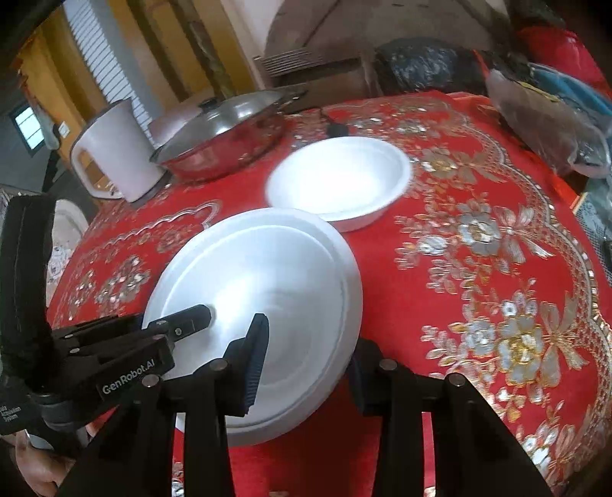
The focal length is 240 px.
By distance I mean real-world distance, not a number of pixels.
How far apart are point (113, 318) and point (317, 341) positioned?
0.161 m

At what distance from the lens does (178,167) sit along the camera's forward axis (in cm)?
31.5

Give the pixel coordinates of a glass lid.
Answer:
(225, 127)

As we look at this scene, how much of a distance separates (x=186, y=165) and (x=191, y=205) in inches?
2.57

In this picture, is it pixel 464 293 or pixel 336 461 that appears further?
pixel 464 293

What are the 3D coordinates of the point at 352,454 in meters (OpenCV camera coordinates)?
(0.030, 0.120, 0.106)

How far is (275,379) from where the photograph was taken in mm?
136

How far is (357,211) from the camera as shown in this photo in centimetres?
16.2

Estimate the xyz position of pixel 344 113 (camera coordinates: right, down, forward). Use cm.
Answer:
(8.0, -28.2, 38.8)

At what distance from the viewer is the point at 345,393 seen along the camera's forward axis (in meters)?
0.134

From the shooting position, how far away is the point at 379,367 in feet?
0.255

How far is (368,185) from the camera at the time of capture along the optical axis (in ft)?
0.751

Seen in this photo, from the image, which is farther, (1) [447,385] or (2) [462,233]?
(2) [462,233]

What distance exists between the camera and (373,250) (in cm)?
19.3

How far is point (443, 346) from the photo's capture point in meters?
0.130

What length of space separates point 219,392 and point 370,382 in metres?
0.053

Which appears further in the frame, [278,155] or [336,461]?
[278,155]

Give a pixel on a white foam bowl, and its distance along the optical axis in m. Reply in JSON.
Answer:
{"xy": [337, 180], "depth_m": 0.242}

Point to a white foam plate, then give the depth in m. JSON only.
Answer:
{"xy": [275, 275], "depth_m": 0.170}

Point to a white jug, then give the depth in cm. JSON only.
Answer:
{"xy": [119, 153], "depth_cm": 34.2}

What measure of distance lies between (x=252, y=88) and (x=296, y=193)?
0.819 metres
